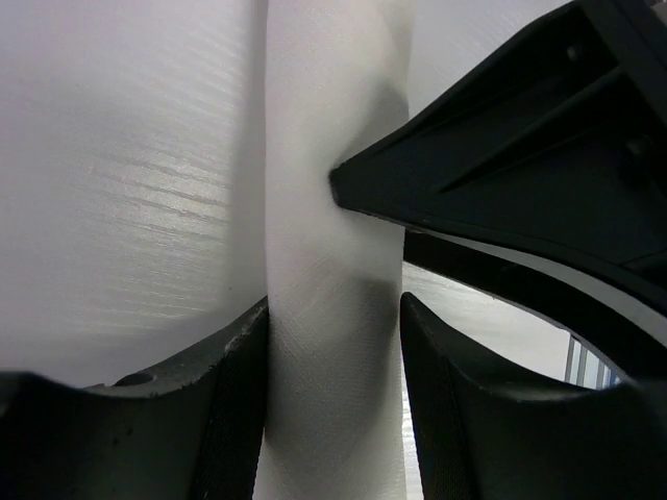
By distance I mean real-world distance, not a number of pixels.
How distant is the spot at pixel <105, 61> from the spot at pixel <627, 457>?
=> About 149 mm
what is distance of the spot at pixel <353, 51> to the camera
=> About 160 mm
If I'm looking through this camera, how far away is the spot at pixel <627, 457>?
=> About 36 mm
Which sits further from the lens, the spot at pixel <19, 341> or the spot at pixel <264, 60>?
=> The spot at pixel <264, 60>
Depth reading at the spot at pixel <624, 72>?
=> About 84 mm
Report the depth value at the spot at pixel <298, 305>.
=> About 150 mm
Looking at this photo, what's the depth of the spot at pixel <105, 61>?
=> About 121 mm
Compute the norm of the vector from the spot at pixel <264, 60> to the spot at pixel <19, 341>.
=> About 119 mm
